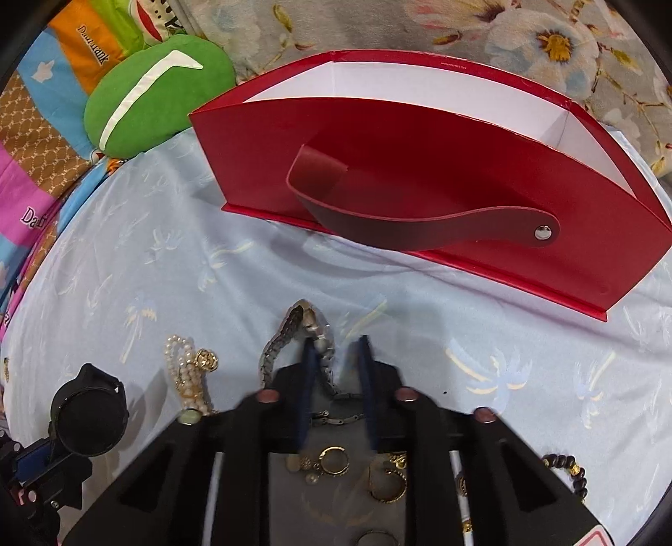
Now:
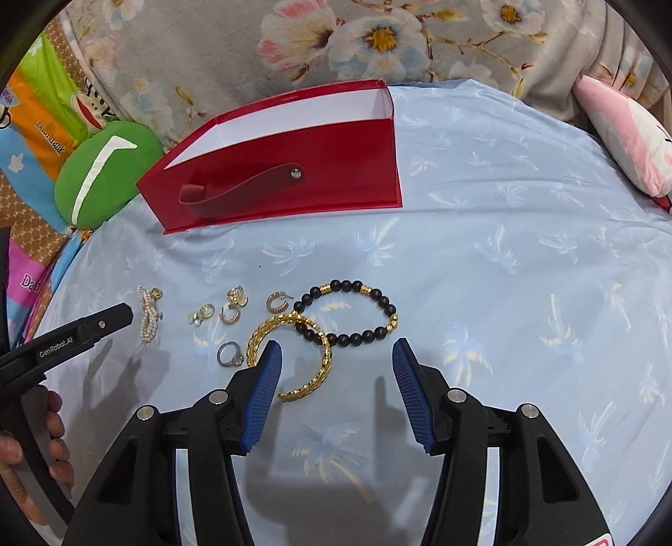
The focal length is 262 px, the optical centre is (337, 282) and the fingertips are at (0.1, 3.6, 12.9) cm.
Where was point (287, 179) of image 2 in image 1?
[523, 233]
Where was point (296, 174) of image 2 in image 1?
[543, 234]
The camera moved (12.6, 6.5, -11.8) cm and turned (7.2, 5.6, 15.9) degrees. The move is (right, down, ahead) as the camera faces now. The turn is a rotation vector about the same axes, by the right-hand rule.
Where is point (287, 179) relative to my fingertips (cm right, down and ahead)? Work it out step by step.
In image 1: (523, 233)
Lens distortion: too large to triangulate
Depth by eye ~ 23.8 cm
Right of the camera ~ -4.9 cm
Down from the camera ~ -10.0 cm
From the fingertips = (right, down, depth) - fingertips = (-4.9, -10.0, 23.8) - (0.1, 3.6, 12.9) = (-5.0, -13.6, 10.9) cm
Between the fingers? no
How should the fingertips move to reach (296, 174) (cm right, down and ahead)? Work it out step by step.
In image 1: (543, 234)
Lens distortion: too large to triangulate
Depth by eye ~ 23.3 cm
Right of the camera ~ -4.0 cm
Down from the camera ~ -10.3 cm
From the fingertips = (right, down, depth) - fingertips = (-4.0, -10.3, 23.3) - (0.1, 3.6, 12.9) = (-4.1, -13.9, 10.4) cm
Between the fingers? no
